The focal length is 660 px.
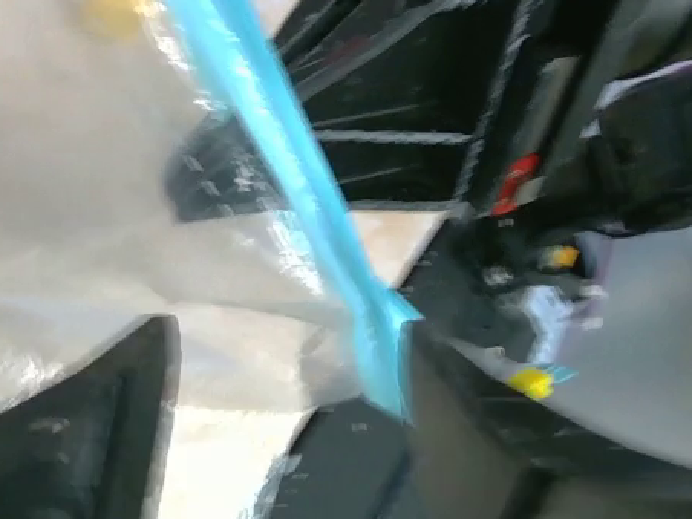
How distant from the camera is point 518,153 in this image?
17.4 cm

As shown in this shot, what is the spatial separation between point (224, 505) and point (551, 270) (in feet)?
1.003

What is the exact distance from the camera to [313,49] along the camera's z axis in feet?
0.511

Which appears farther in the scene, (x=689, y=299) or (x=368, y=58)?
(x=689, y=299)

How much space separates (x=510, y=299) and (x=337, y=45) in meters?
0.340

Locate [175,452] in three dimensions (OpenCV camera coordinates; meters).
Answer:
(-0.073, 0.082, 0.278)

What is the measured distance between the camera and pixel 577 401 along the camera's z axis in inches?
19.69

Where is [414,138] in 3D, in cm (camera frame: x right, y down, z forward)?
(1.7, -3.1, 17.3)

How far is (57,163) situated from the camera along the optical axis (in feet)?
0.883

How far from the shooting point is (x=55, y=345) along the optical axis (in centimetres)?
25.3

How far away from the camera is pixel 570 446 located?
8.7 centimetres

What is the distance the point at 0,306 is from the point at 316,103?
0.520 feet

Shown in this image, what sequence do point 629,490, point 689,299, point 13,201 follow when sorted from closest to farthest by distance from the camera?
point 629,490 → point 13,201 → point 689,299

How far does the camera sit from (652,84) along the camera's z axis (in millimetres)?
405

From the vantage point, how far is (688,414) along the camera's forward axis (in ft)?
2.039

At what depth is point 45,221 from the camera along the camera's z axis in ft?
0.853

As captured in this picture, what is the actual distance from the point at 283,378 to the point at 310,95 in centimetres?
19.8

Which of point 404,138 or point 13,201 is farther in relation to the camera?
point 13,201

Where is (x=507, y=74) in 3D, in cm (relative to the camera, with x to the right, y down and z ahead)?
(3.8, -4.5, 16.3)

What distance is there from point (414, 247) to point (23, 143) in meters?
0.237

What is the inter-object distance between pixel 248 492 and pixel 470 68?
21.5cm

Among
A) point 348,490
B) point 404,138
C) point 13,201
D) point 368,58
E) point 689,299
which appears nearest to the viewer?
point 368,58

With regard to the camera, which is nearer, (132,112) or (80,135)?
(80,135)
